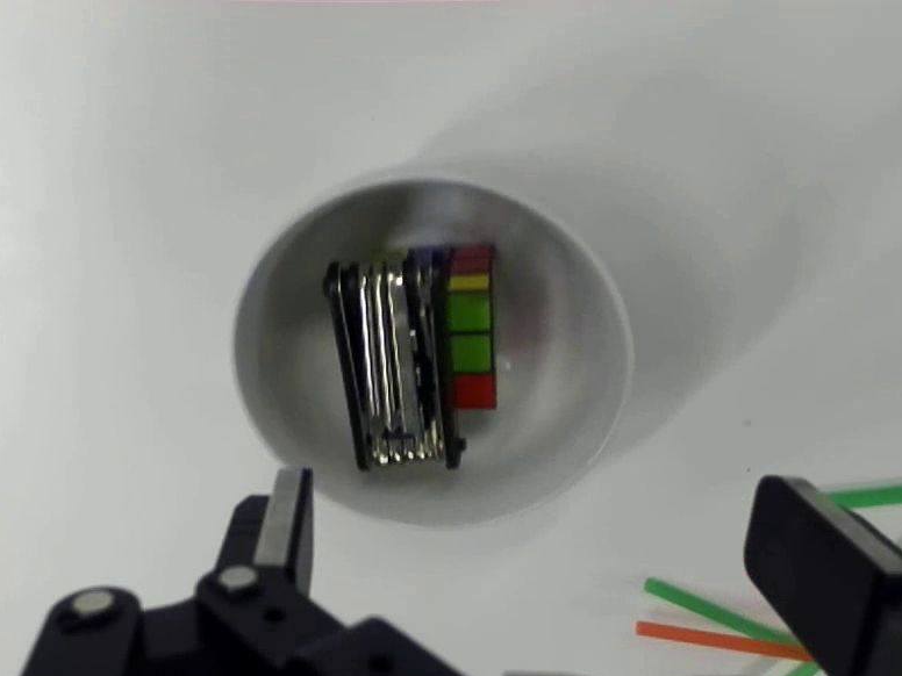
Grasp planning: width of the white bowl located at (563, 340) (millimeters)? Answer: 153 mm, roughly.
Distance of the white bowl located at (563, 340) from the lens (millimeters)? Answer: It's about 353 mm away.
